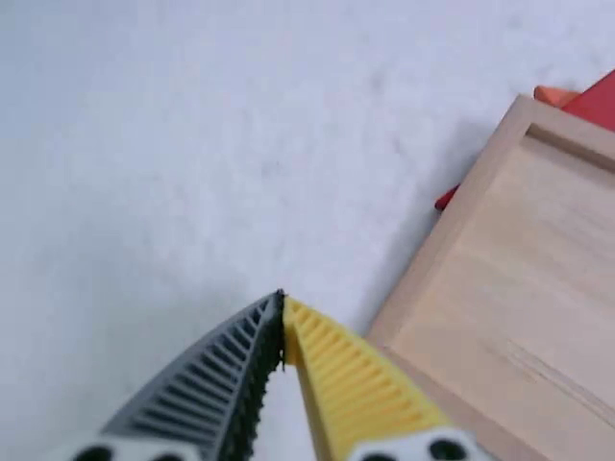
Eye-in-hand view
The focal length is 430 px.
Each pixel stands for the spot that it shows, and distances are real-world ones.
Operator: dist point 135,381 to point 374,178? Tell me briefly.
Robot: Just about 13 cm.
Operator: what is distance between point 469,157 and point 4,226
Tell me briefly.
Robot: Somewhere around 22 cm.
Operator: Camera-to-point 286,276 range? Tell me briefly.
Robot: Estimated at 18 cm.
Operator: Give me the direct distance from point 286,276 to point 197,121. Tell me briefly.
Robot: That's roughly 9 cm.
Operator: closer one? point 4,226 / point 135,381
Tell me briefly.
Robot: It looks like point 135,381 is nearer.
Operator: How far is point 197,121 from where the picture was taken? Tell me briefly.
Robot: 22 cm.
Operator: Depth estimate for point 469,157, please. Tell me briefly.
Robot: That's 18 cm.
